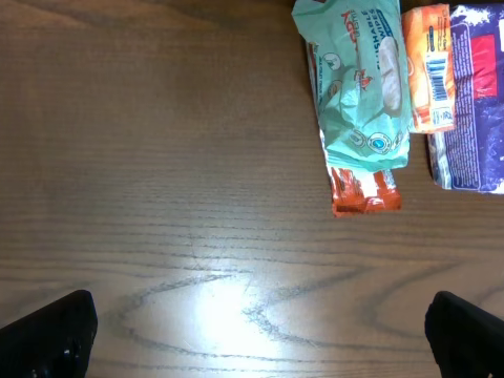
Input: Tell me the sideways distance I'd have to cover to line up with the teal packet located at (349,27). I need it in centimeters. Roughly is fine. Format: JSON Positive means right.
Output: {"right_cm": 5}
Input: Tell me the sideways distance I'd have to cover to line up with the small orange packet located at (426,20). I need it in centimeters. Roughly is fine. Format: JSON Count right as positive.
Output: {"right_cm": 10}
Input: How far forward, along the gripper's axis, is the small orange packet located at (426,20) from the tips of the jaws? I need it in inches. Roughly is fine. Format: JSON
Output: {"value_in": 6}
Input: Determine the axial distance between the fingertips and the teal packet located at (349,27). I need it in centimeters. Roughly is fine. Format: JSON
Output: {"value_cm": 13}
